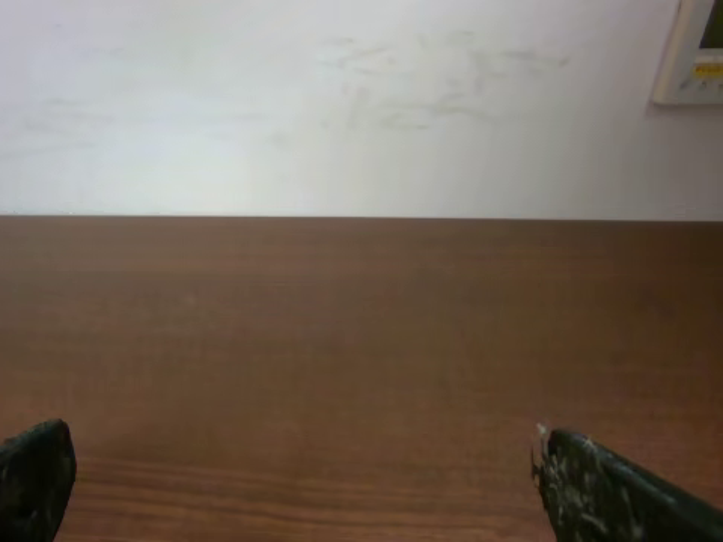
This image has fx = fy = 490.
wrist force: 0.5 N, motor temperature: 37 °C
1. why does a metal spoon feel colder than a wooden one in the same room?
metal conducts heat away from your hand faster than wood does.
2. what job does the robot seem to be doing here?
no clear task is going on, since there's nothing in view being handled.
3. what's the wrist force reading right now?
0.5 N
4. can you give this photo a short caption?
a bare brown wood-look surface against a scuffed white background, with two dark gripper fingers at the bottom corners.
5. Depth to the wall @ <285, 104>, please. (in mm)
559 millimetres
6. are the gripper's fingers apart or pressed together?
apart, wide open
